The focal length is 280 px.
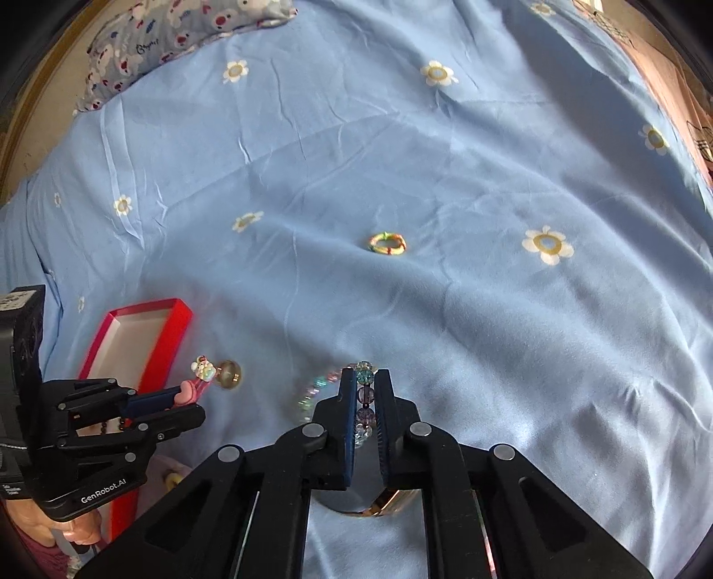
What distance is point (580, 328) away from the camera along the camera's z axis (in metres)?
0.13

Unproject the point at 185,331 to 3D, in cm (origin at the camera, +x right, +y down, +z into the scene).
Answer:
(-18.4, 2.6, 24.2)

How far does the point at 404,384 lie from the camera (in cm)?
14.9

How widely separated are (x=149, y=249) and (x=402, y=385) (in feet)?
1.68

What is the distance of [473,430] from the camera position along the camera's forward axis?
12.4 centimetres

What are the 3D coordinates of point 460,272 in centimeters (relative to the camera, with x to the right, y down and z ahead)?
(7.0, -2.4, 18.7)

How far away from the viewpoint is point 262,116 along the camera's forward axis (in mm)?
327

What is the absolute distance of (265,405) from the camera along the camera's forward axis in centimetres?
16.9

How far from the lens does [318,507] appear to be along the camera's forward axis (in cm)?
11.9

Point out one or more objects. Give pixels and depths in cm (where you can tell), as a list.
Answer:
- bead bracelet (365,401)
- watch (383,506): 9.9 cm

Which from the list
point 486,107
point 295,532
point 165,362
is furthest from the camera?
point 486,107

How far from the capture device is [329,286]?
205 millimetres

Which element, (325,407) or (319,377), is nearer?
(325,407)

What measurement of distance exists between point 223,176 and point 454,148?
34.2 cm

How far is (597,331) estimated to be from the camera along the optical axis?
0.410ft

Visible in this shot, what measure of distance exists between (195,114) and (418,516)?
0.58 meters

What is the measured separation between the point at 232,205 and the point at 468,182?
32.0 centimetres

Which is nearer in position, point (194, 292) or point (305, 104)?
point (194, 292)
